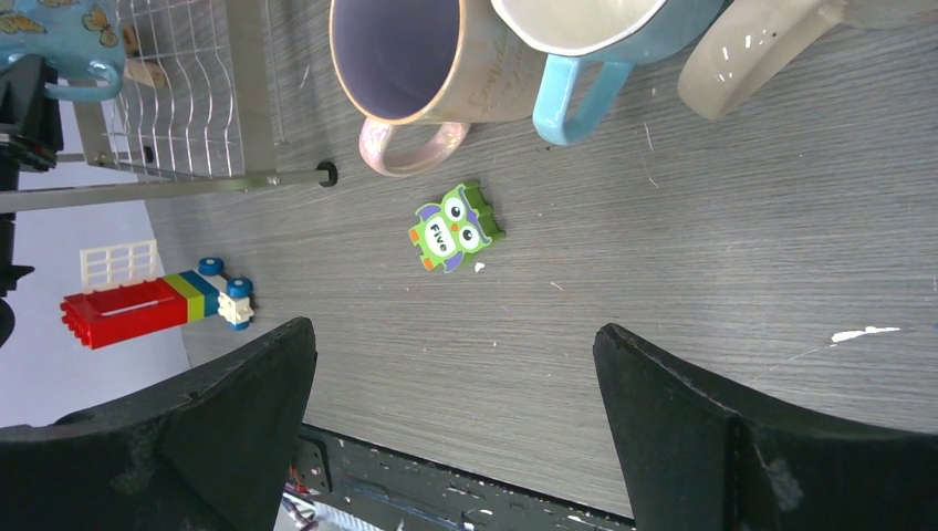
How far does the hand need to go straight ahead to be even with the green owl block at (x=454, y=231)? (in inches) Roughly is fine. 7 inches
